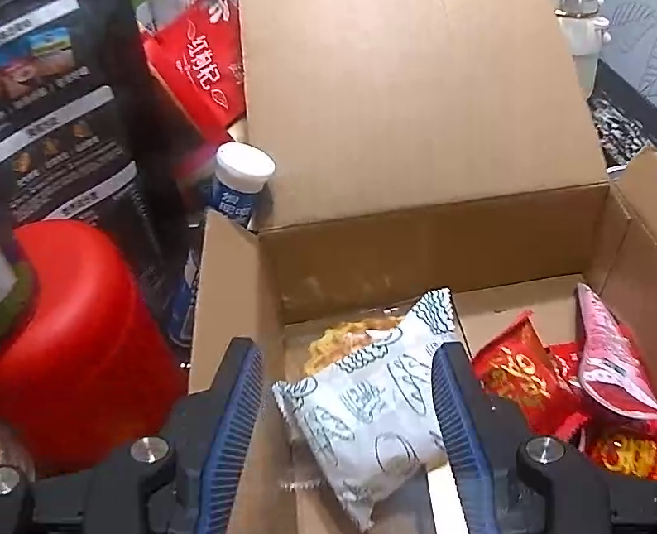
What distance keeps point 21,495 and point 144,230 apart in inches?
9.68

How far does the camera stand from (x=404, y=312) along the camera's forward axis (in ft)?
1.113

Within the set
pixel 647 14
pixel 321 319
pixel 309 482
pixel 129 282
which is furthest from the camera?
pixel 647 14

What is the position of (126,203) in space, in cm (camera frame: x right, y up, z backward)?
(-11.8, 3.5, -27.8)

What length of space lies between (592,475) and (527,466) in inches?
0.45

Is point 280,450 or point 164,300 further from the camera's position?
point 164,300

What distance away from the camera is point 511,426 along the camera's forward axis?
88 mm

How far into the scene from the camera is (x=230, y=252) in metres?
0.262

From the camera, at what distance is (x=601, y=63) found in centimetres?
62.3

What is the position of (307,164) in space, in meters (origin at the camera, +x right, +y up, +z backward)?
(-0.013, 0.061, -0.299)

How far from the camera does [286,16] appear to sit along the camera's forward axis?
1.025ft

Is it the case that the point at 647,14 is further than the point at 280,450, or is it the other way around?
the point at 647,14

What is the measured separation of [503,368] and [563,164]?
6.02 inches

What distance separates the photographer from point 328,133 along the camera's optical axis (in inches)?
11.84

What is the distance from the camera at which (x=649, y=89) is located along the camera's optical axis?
0.578 metres

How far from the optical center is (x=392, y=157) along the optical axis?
0.982 ft

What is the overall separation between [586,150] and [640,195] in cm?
5.0

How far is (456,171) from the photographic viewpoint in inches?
11.76

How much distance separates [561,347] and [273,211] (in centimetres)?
20.2

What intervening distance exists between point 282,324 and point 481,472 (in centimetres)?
26.2

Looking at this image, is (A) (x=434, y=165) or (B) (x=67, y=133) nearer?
(B) (x=67, y=133)

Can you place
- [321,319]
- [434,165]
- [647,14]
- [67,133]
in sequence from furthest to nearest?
[647,14], [321,319], [434,165], [67,133]

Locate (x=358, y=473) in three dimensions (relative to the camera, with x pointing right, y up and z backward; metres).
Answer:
(0.013, -0.095, -0.219)
